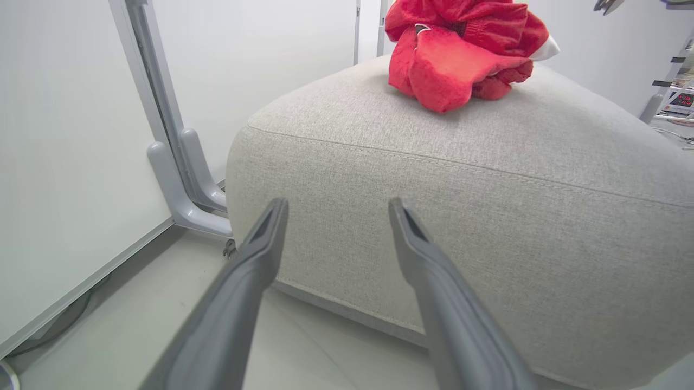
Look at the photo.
Give the depth of the point at (538, 193) relative to the camera. Answer: About 8.6 in from the camera.
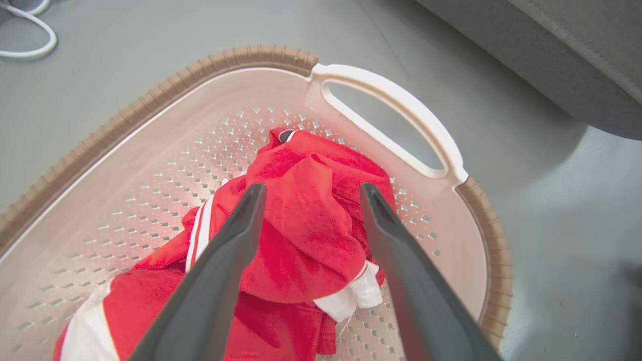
Give the depth of the point at (433, 59) relative to the camera. Answer: About 14.5 in from the camera.
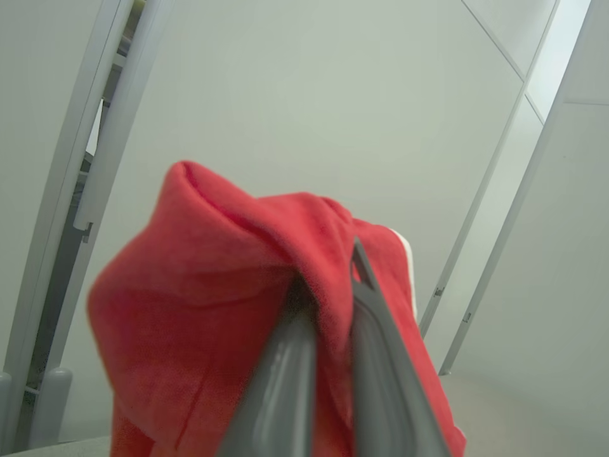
Give the depth of the point at (318, 52) relative to the camera. Answer: About 23.0 in from the camera.
